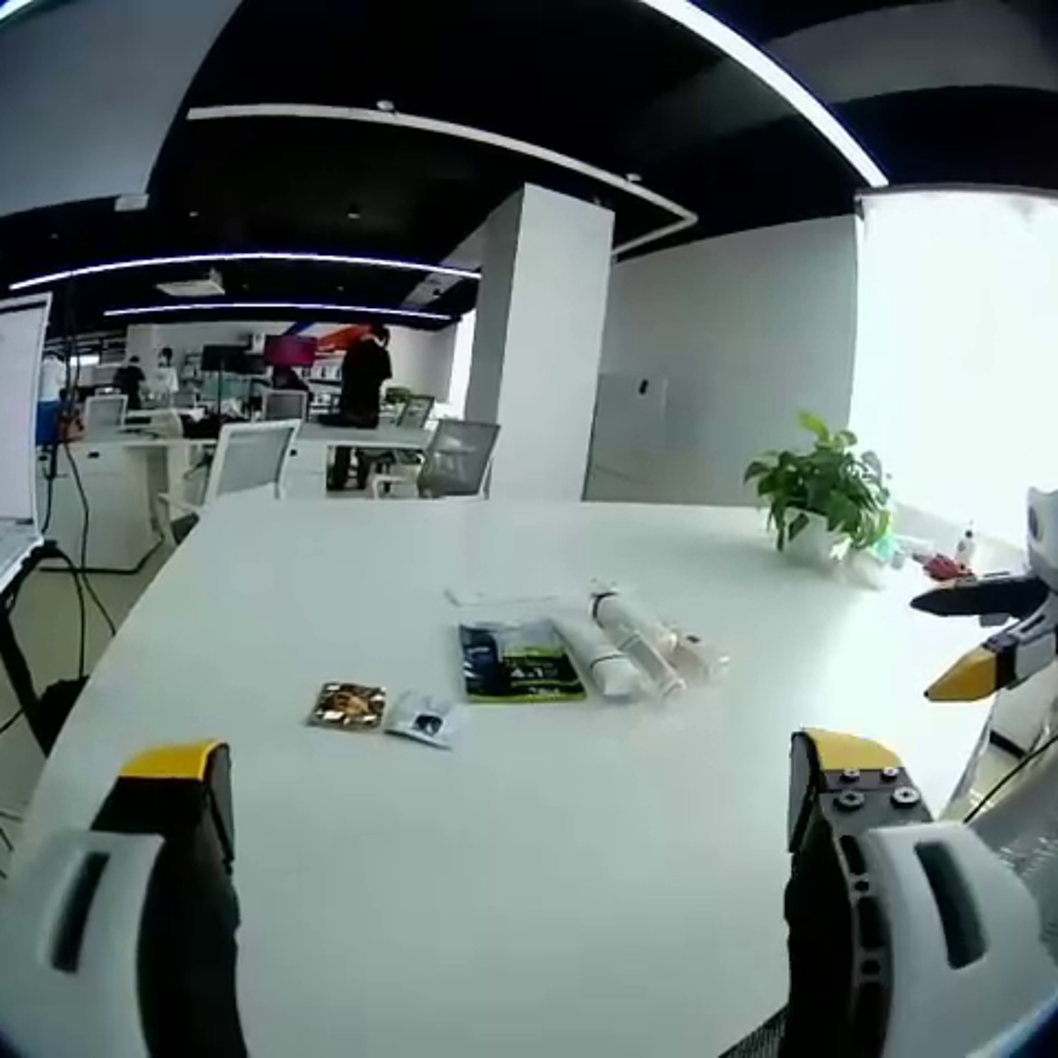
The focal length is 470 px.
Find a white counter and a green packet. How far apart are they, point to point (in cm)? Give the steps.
White counter: at (530, 860), depth ≈ 24.5 cm
Green packet: at (519, 666), depth ≈ 47.7 cm
Gap in the image plane ≈ 6.9 cm
Depth gap = 47.7 − 24.5 = 23.2 cm
Distance = √(gap in the image plane² + depth gap²) = √(6.9² + 23.2²) = 24.2 cm
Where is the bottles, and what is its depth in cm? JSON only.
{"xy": [629, 649], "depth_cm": 48.0}
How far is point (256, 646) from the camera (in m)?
0.44
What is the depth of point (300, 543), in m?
0.77
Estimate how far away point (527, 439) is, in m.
3.10
